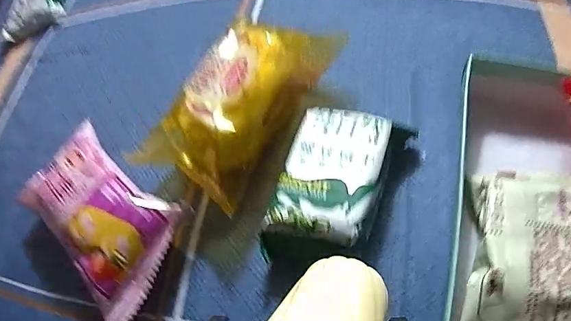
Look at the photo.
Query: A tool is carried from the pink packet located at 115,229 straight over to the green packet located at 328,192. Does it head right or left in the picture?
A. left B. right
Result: B.
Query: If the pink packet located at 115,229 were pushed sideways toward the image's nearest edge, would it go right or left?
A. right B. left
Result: B.
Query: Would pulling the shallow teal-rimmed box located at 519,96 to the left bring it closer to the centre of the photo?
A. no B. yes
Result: B.
